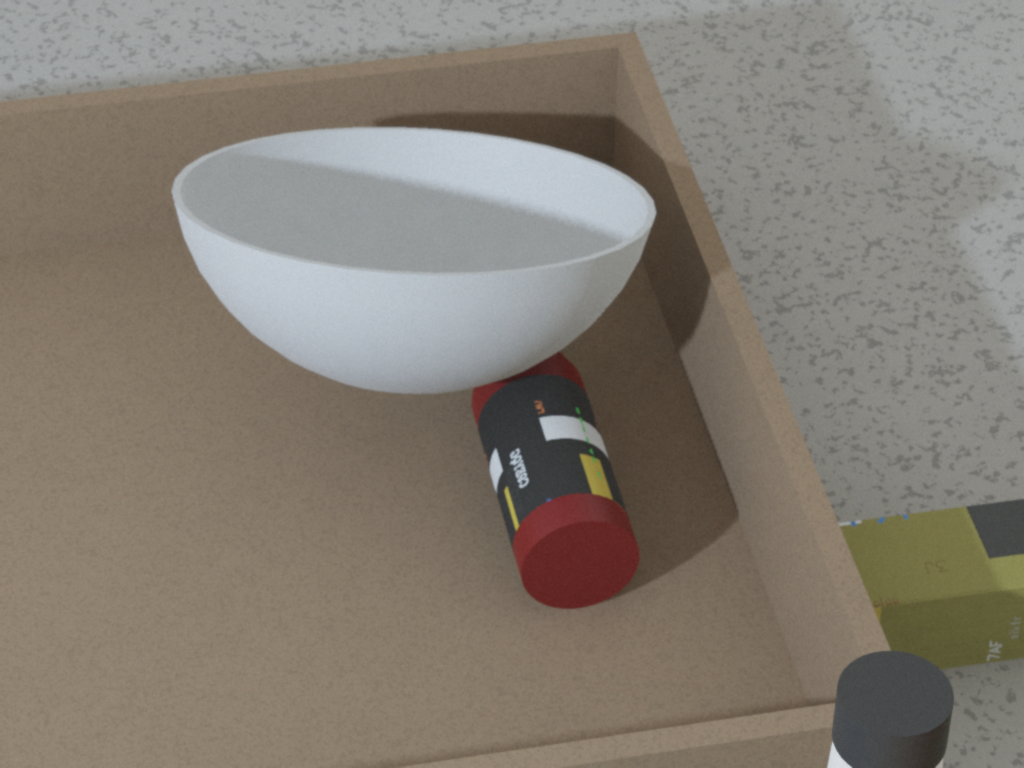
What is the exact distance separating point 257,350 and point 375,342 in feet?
0.55

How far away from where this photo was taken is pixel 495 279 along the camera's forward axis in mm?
1032

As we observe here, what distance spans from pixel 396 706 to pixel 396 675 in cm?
1.5

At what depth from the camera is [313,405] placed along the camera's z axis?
1.18m

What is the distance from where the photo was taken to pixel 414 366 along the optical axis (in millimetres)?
1059

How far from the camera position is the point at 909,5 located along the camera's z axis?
1406 millimetres

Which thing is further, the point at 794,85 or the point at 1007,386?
the point at 794,85

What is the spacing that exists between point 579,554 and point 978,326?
242 mm

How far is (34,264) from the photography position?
1.25 metres

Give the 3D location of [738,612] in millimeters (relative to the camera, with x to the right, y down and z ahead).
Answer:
(84, 85, 1095)

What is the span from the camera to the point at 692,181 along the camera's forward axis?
1.18 meters

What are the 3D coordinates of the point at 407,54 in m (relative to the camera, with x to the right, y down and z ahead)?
(-0.049, -0.154, 1.372)

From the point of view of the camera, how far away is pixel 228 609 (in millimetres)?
1094

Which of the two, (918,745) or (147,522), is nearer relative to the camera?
(918,745)

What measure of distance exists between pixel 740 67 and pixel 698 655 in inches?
14.99

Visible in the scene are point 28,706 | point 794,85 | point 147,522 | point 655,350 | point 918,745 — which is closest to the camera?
point 918,745

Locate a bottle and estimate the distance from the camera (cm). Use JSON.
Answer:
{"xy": [555, 485], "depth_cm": 108.2}

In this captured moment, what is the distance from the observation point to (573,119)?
1.27 meters
